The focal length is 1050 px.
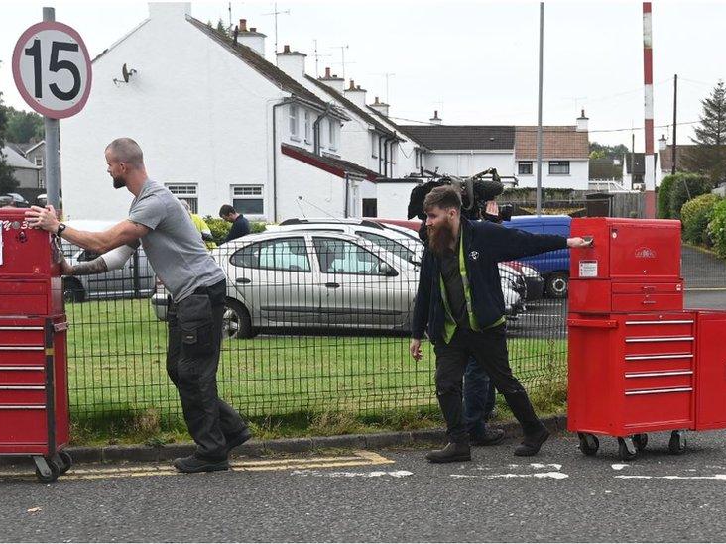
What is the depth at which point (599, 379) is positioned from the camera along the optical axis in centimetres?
709

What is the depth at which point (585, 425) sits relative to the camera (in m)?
7.15

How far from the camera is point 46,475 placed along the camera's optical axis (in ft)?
21.6

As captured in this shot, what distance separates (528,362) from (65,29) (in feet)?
15.0

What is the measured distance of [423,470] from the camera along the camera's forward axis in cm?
685

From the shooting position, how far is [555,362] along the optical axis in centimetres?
896

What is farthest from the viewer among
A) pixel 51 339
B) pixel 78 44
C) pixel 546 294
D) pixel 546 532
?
pixel 546 294

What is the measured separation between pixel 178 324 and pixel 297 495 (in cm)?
142

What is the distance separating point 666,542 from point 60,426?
3.82 m

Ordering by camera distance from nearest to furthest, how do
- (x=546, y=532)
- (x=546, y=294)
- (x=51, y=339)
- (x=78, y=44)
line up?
(x=546, y=532) < (x=51, y=339) < (x=78, y=44) < (x=546, y=294)

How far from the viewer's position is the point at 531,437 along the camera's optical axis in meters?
7.23

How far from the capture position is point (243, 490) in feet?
20.7

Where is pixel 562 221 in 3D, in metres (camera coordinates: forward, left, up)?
(22.45, -4.31, 1.09)

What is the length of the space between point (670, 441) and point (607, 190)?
6017 cm

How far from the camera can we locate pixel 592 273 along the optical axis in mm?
7057

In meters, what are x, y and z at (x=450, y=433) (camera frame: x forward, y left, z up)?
(7.12, -0.60, -1.10)

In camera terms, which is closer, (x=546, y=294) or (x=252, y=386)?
(x=252, y=386)

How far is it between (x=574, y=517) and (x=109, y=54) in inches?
1421

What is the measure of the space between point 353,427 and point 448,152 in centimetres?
6855

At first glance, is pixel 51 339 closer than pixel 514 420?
Yes

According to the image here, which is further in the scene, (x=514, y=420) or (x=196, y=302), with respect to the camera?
(x=514, y=420)

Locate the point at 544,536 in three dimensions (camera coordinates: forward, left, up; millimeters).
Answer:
(5202, -904, -1323)

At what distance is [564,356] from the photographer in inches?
351
